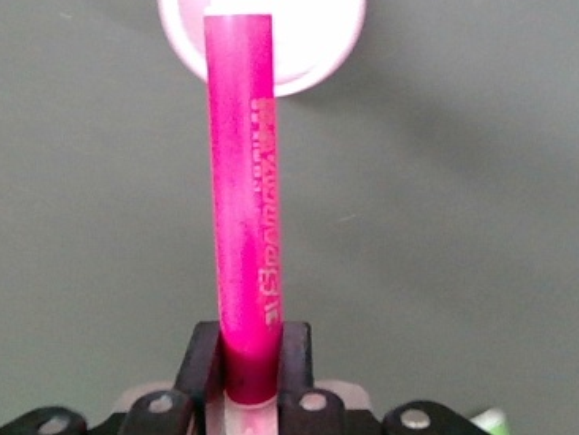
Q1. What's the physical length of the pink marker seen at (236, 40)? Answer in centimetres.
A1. around 9.0 cm

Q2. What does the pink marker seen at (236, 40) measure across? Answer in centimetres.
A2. around 1.4 cm

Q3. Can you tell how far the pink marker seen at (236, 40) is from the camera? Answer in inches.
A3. around 5.1 in

